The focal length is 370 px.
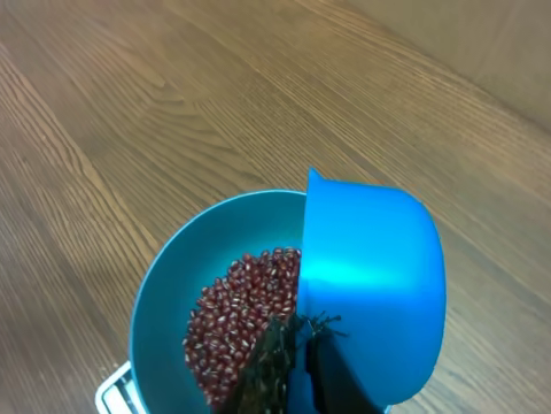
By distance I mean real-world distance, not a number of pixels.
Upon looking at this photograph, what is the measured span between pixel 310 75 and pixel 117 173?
9.49 inches

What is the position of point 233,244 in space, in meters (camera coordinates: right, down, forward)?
(-0.032, 0.029, 0.292)

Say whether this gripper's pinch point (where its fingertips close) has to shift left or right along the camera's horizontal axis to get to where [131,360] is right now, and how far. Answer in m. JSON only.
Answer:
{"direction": "left", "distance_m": 0.091}

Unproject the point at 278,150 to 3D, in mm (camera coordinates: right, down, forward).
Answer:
(4, -60, 396)

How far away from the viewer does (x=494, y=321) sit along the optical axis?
295 millimetres

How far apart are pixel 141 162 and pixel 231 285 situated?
197 millimetres

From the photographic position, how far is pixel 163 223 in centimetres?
37.5

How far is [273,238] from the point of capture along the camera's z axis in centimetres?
29.5

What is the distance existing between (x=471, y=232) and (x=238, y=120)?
0.27 metres

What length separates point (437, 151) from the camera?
37.1 centimetres

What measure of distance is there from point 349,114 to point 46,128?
0.35m

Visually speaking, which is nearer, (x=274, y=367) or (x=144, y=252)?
(x=274, y=367)

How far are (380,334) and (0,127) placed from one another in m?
0.52

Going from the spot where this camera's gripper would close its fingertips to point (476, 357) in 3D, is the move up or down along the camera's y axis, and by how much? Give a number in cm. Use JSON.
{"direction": "down", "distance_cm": 8.6}

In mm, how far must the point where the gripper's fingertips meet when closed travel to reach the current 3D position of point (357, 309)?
16

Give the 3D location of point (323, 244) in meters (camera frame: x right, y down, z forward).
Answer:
(0.014, 0.011, 0.108)

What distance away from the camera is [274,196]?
0.846 feet

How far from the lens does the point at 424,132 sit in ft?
1.26

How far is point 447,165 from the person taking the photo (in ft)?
1.19

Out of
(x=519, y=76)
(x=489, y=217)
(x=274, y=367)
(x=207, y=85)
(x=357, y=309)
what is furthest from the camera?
(x=207, y=85)

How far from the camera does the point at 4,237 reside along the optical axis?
391 mm

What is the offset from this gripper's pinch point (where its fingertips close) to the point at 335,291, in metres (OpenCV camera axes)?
(0.008, -0.012, 0.005)

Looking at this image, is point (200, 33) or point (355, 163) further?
point (200, 33)

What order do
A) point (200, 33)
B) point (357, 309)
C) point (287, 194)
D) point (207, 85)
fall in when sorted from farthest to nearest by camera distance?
point (200, 33)
point (207, 85)
point (287, 194)
point (357, 309)

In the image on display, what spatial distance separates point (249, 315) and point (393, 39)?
37.2 cm

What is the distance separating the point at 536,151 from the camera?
356 millimetres
